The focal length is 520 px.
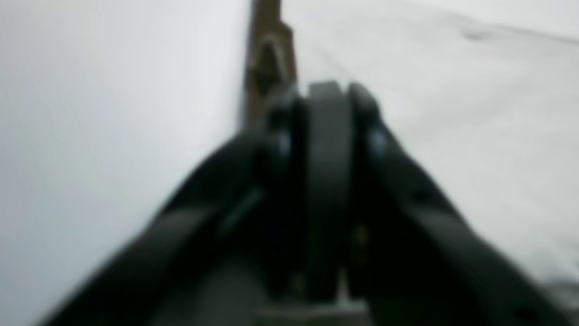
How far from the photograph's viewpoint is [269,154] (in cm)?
9.6

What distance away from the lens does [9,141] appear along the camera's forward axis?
15.7 cm

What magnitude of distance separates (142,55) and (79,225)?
0.058 meters

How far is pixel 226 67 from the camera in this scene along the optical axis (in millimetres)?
174

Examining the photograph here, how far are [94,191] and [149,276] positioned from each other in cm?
10.0

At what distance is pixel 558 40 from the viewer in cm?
20.0

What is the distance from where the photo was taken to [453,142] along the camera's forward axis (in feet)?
0.591

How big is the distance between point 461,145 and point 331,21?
6.4 cm

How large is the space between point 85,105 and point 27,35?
3.0 cm

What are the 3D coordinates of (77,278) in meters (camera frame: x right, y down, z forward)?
(-0.060, 0.033, 0.150)

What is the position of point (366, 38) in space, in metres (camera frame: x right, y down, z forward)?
(0.028, -0.044, 0.181)

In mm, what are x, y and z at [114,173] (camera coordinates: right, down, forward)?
(-53, 3, 159)

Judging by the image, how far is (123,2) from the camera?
17.4 cm

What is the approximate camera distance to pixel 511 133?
18.6cm

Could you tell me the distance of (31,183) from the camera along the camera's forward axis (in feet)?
0.507

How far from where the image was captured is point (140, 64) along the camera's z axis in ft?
0.557
